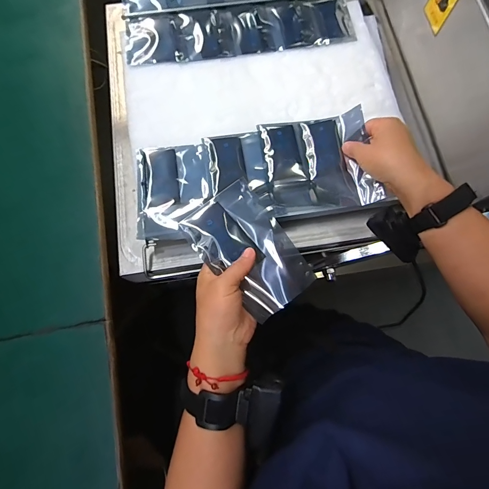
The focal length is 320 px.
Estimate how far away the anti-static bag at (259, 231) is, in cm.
36.5
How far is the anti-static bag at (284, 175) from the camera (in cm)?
45.9
